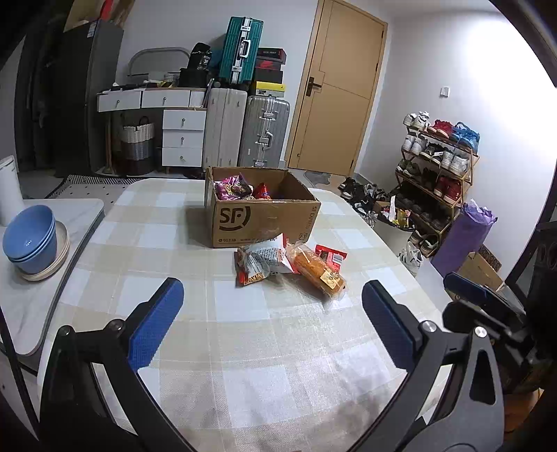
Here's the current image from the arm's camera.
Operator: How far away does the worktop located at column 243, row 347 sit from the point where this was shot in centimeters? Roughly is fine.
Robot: About 31 centimeters.
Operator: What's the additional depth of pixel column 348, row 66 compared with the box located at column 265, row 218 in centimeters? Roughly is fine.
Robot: About 183 centimeters.
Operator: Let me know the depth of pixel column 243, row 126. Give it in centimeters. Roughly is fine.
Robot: About 204 centimeters.
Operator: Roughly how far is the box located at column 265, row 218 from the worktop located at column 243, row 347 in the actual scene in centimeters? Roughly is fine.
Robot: About 29 centimeters.
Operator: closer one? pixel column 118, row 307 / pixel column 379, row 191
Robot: Pixel column 118, row 307.
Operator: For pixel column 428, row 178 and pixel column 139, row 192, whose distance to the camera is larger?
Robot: Pixel column 428, row 178.
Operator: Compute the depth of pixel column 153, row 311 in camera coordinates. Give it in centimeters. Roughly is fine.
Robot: About 7 centimeters.
